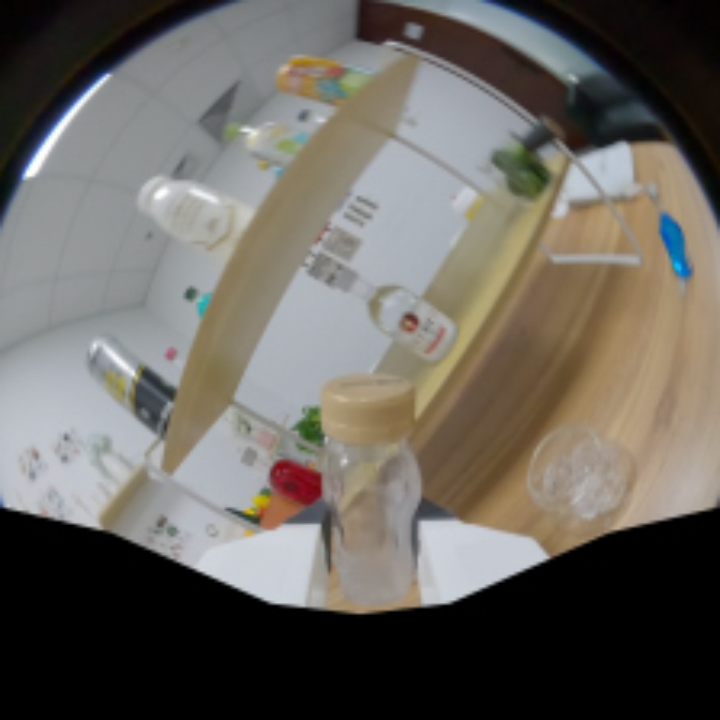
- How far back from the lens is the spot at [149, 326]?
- 1.75 m
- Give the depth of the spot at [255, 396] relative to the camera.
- 1.95 m
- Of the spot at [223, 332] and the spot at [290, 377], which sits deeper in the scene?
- The spot at [290, 377]
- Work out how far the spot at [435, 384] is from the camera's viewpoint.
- 0.20 m
